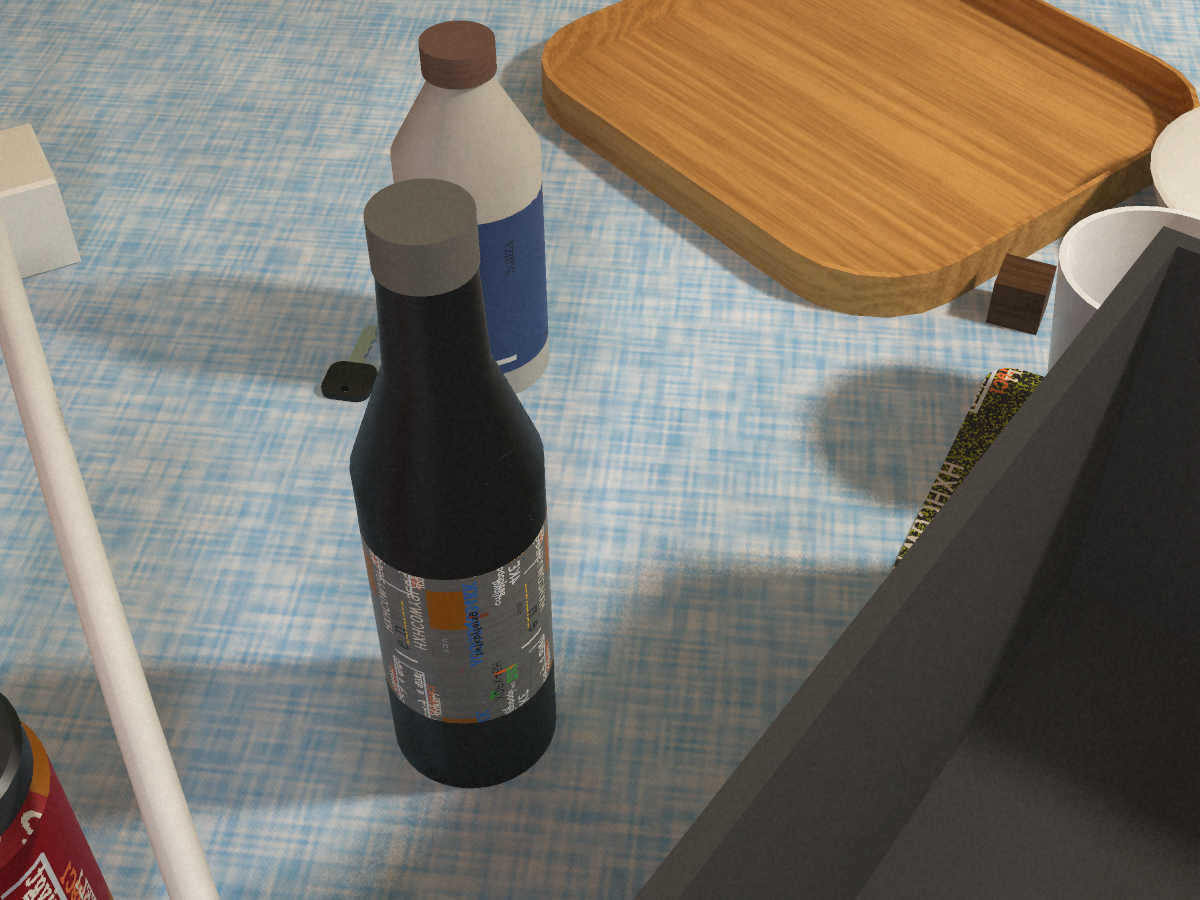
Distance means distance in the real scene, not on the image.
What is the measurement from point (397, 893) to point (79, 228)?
0.425m

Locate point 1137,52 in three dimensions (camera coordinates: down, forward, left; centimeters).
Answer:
(-22.2, 85.8, -30.0)

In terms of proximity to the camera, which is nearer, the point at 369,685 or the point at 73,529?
the point at 73,529

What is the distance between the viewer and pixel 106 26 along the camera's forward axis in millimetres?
933

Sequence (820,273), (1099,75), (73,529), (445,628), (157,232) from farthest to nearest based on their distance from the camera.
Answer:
(1099,75) > (157,232) > (820,273) > (445,628) > (73,529)

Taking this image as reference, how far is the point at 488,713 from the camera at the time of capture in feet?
1.708

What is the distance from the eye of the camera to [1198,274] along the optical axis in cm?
49.5

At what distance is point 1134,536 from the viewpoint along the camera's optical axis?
0.577 meters

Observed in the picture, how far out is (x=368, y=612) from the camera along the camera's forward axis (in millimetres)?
608

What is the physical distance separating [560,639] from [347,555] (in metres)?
0.098

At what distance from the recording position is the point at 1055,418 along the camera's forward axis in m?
0.449

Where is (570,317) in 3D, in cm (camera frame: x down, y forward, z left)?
(-6.3, 73.6, 1.4)

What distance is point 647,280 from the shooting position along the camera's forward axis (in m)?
0.755

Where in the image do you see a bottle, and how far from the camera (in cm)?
[451, 505], 45.0 cm

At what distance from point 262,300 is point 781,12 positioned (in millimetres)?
384

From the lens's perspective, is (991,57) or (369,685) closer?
(369,685)

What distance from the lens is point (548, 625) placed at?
522mm

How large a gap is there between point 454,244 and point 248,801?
246 mm

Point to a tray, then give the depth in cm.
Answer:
(867, 131), 84.1 cm
